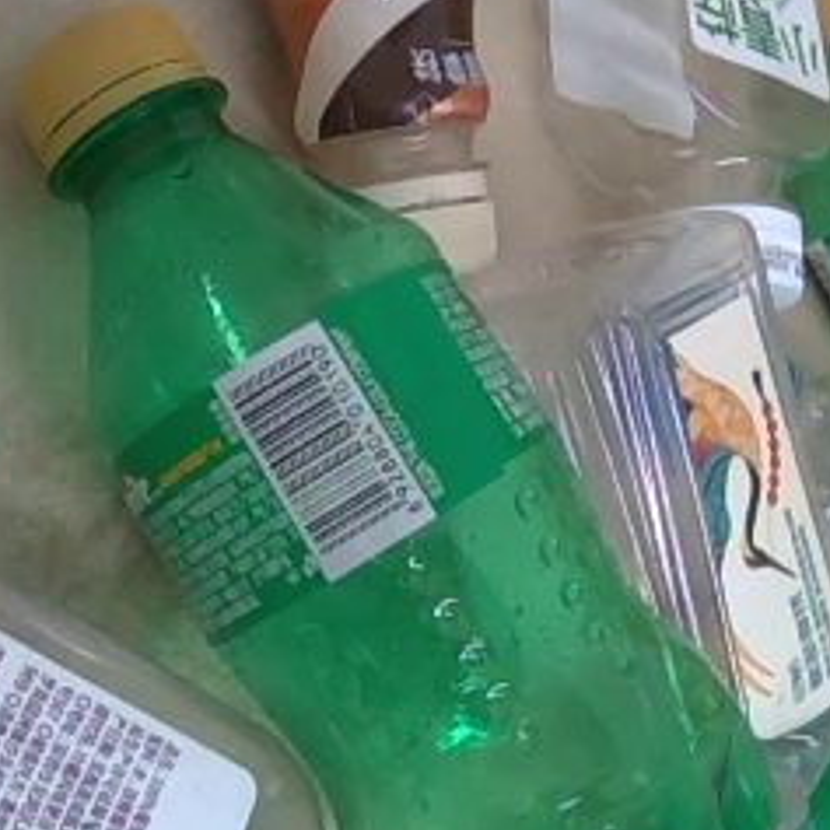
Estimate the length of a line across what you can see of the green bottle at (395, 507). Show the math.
Physical size ≈ 5.8 cm
Edges: (198, 626), (546, 417)
Size in the image = √((546 − 198)² + (626 − 417)²) = 406 px
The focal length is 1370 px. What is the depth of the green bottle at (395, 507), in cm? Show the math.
Distance from the camera = focal length × physical size / size in the image = 1370 × 5.8 / 406 = 19.6 cm
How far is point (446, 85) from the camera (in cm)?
24.5
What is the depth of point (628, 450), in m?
0.220
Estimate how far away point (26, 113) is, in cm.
21.7
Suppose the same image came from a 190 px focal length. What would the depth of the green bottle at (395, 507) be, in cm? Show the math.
Distance from the camera = focal length × physical size / size in the image = 190 × 5.8 / 406 = 2.7 cm
